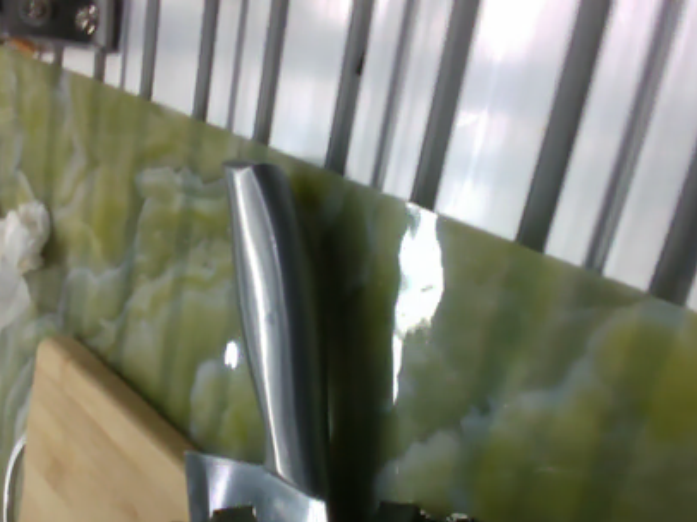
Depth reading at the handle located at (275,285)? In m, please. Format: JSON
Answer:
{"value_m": 0.260}
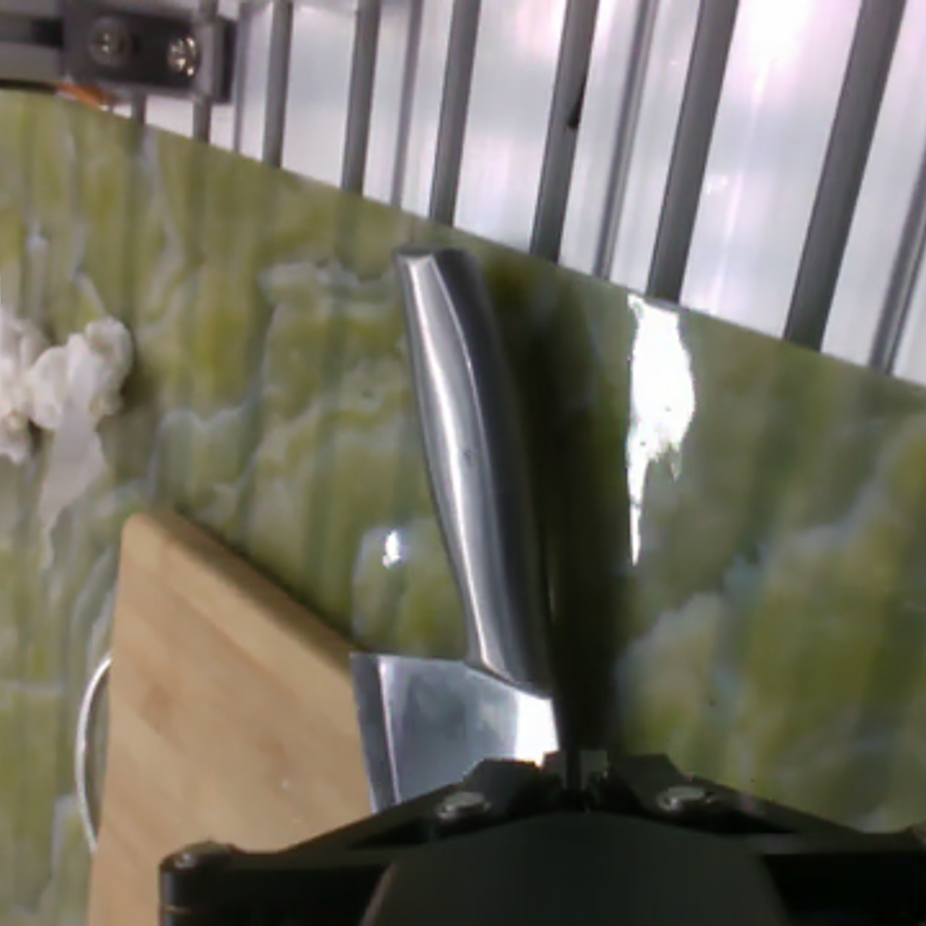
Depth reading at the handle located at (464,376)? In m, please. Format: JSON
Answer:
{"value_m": 0.292}
